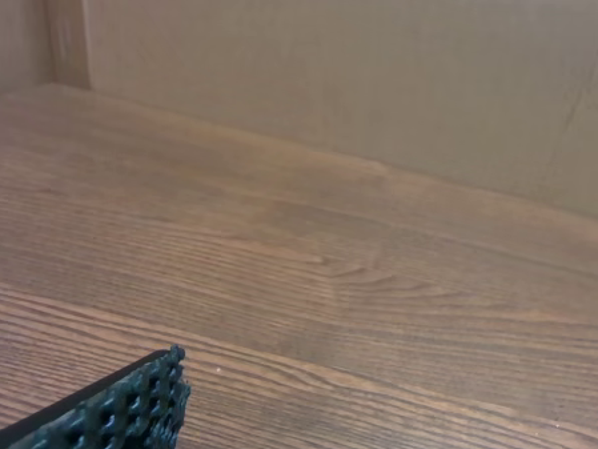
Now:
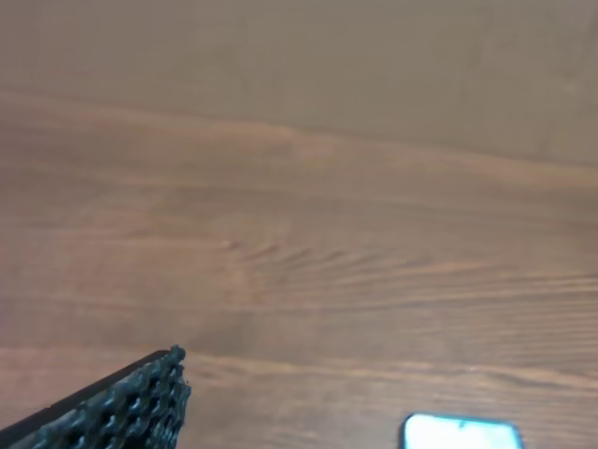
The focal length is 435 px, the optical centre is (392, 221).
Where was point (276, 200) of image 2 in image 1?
[366, 226]
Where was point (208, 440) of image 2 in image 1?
[287, 440]
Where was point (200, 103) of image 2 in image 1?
[305, 132]
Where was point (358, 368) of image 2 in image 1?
[439, 400]
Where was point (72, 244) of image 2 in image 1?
[184, 237]
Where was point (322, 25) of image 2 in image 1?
[429, 73]
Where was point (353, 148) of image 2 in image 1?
[441, 190]
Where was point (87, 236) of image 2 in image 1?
[197, 232]
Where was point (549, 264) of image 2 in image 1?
out of view
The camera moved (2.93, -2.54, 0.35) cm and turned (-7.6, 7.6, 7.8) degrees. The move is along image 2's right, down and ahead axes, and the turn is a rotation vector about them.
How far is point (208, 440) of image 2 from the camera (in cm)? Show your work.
Same point in image 1: (287, 440)
Lens distortion: small
With the camera's turn undone = (287, 440) rotated by (7.6, -7.6, -7.8) degrees = (259, 394)
Disparity in x = 259 − 208 = 51 px
Pixels from centre = 259 − 392 = -133 px
Depth = (focal length × move right − pixels from centre × move ahead) ÷ disparity = (435 × 2.93 − (-133) × 0.35) ÷ 51 = (1274.55 − (-46.55)) ÷ 51 = 1321.1 ÷ 51 = 25.9 cm
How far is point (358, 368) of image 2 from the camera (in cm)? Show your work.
Same point in image 1: (439, 400)
Lens distortion: small
With the camera's turn undone = (439, 400) rotated by (7.6, -7.6, -7.8) degrees = (399, 331)
Disparity in x = 399 − 358 = 41 px
Pixels from centre = 399 − 392 = 7 px
Depth = (focal length × move right − pixels from centre × move ahead) ÷ disparity = (435 × 2.93 − 7 × 0.35) ÷ 41 = (1274.55 − 2.45) ÷ 41 = 1272.1 ÷ 41 = 31.0 cm
